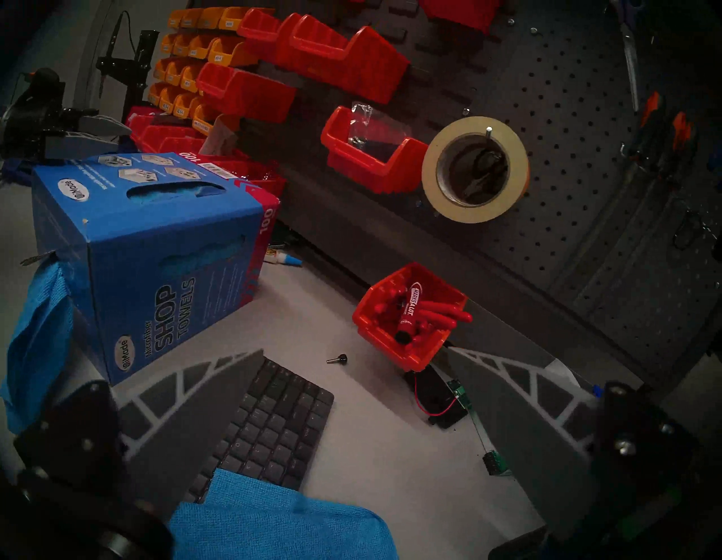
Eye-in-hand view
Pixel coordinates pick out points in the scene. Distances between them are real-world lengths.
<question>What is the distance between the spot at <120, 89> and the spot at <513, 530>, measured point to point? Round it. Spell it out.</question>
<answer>ninety-one inches</answer>
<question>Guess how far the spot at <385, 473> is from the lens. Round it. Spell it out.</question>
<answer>twelve inches</answer>
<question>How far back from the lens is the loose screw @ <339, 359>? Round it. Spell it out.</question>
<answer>sixteen inches</answer>
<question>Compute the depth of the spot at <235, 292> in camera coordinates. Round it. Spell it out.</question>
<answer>fifteen inches</answer>
